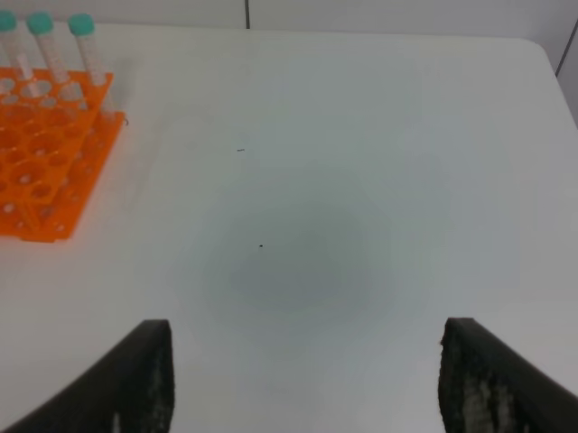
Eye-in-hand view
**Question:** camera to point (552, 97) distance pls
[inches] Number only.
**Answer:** 23.6

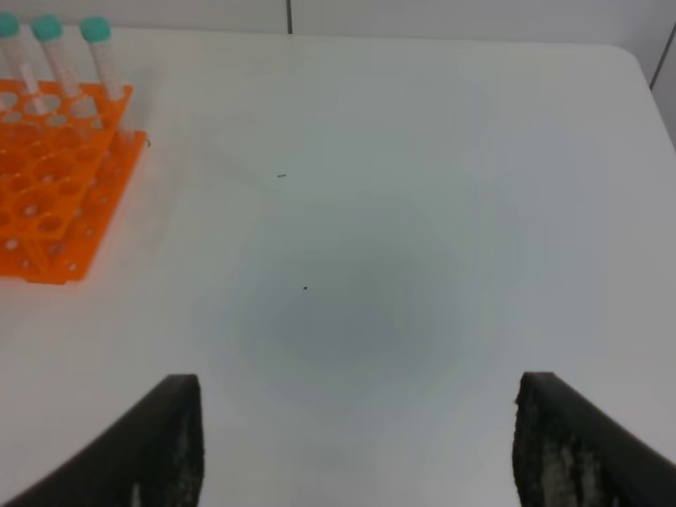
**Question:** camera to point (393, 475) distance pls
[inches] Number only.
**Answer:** 14.5

